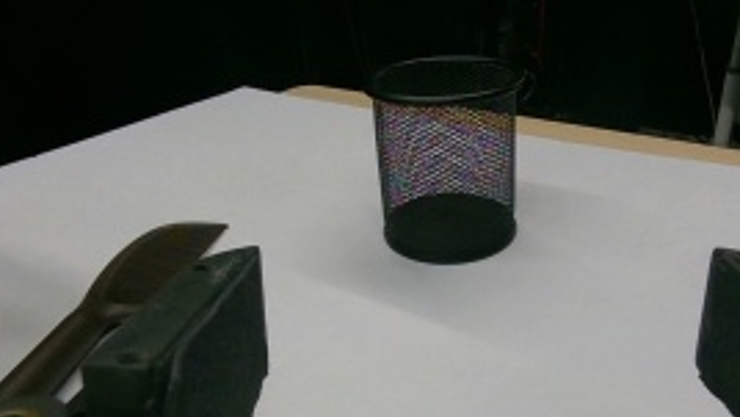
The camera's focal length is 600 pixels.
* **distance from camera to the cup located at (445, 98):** 12 inches
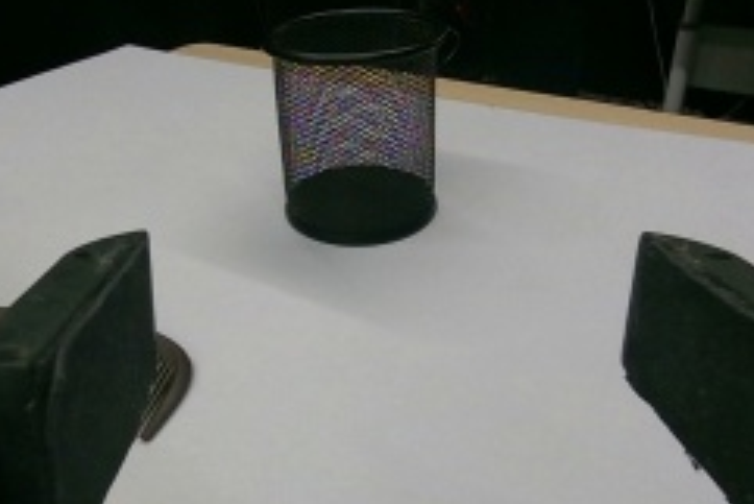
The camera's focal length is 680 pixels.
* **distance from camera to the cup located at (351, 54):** 12 inches
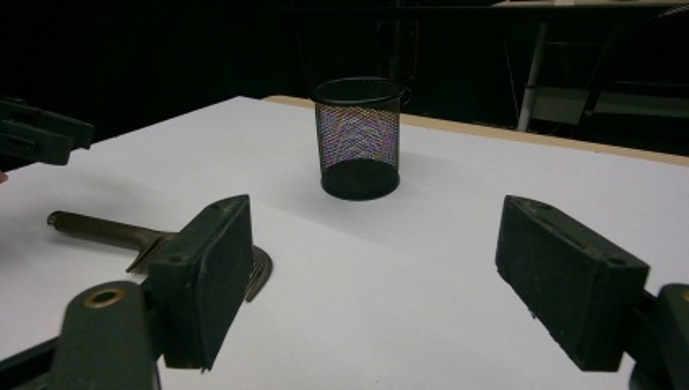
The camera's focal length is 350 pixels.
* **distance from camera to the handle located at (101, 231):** 12 inches
